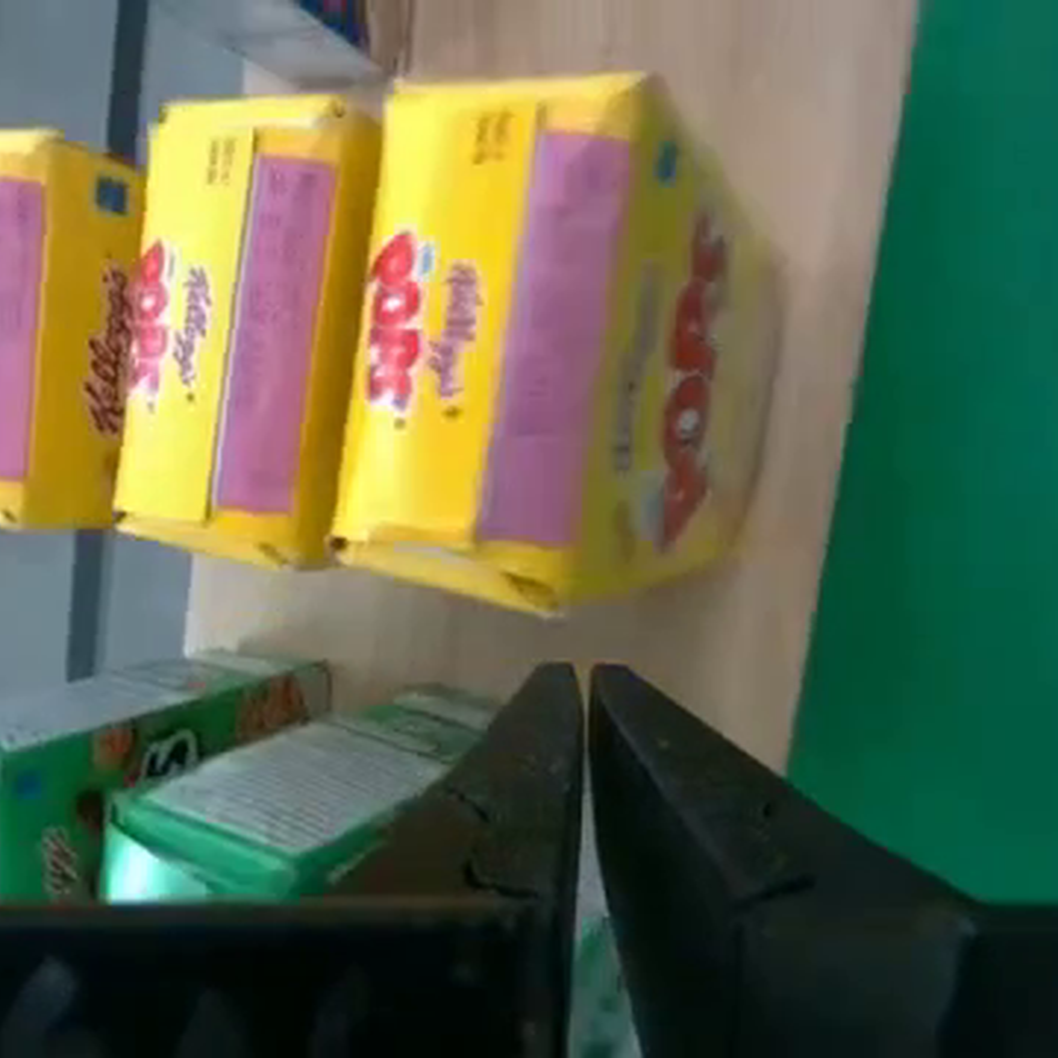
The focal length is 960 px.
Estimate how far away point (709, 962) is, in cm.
6.3
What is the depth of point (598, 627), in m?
0.258
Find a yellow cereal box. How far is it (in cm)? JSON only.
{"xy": [568, 283], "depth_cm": 12.3}
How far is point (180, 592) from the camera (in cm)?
162.6
